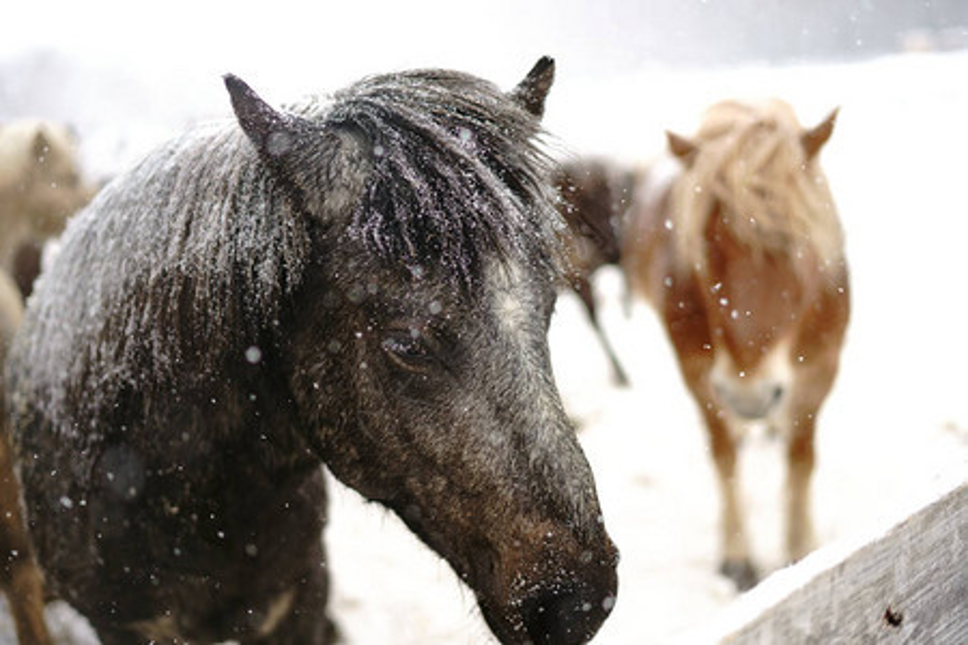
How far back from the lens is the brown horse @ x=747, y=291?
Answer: The depth is 11.6 feet.
